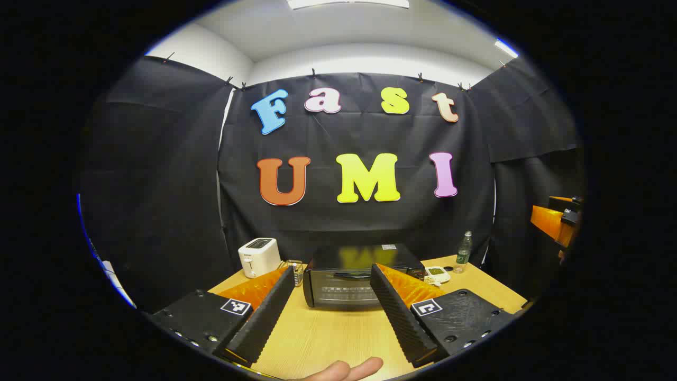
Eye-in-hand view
Report the depth value at the spot at (237, 128). Use a full sentence. In this image, the depth of the spot at (237, 128) is roughly 869mm.
Estimate the true distance between the spot at (338, 91) and the spot at (237, 128). Use a full sentence. Going straight from the spot at (338, 91) to the spot at (237, 128) covers 698mm.
Could you estimate how far the spot at (253, 173) is from the camera? Use a full sentence. The spot at (253, 173) lies at roughly 871mm from the camera.
camera to the spot at (383, 85) distance pls
Use a full sentence. The z-distance from the camera to the spot at (383, 85) is 865mm.
From where this photo was taken, how far away is the spot at (204, 240)? Use a full sentence. The spot at (204, 240) has a depth from the camera of 708mm.
What's the as-the-crow-flies distance from the spot at (383, 85) to the spot at (236, 209)? Use a full sentence. The actual distance between the spot at (383, 85) and the spot at (236, 209) is close to 1282mm.
Where along the depth axis is the spot at (236, 209), counting from the camera? Use a full sentence. Seen from the camera, the spot at (236, 209) lies at a depth of 860mm.
What depth would a depth sensor at the camera report for the spot at (355, 113)? Use a full sentence. The distance from the camera to the spot at (355, 113) is 871mm.
